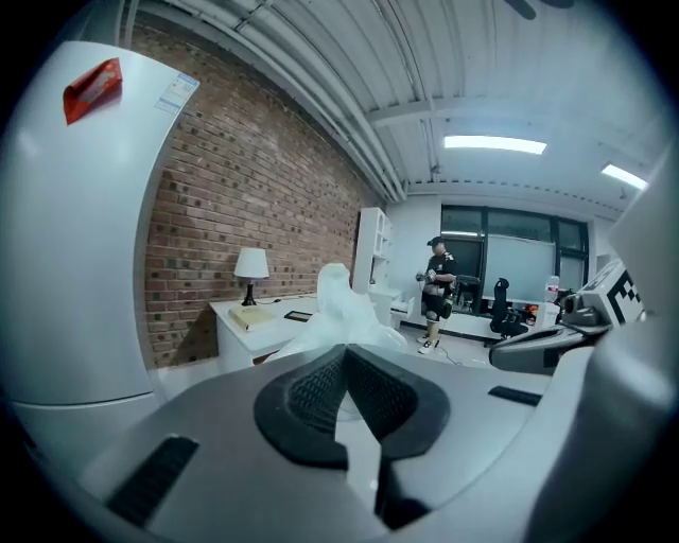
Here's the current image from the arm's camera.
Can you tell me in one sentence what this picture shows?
A fisheye view past a gripper's dark jaws shows a room with a brick wall, a white refrigerator, a desk with a lamp, and a person in dark clothes standing near large windows.
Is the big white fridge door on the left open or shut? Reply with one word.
Shut
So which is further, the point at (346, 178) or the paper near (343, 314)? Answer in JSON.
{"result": "point at (346, 178)"}
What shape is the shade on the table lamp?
The lampshade is a tapered cone with a flat top, wider at the bottom.
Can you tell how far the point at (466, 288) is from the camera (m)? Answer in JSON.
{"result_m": 2.70}
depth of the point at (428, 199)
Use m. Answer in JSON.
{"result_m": 2.89}
